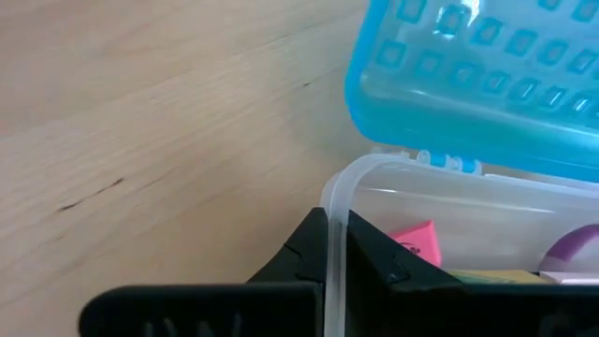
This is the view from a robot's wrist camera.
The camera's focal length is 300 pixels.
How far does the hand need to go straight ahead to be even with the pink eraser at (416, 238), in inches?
0.4 in
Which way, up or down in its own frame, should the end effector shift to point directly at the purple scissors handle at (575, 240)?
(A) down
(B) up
(A) down
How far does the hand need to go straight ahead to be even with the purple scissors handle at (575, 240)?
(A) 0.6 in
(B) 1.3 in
(B) 1.3 in
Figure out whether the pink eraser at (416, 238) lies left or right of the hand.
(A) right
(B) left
(A) right
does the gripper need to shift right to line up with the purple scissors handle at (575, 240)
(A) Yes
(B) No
(A) Yes
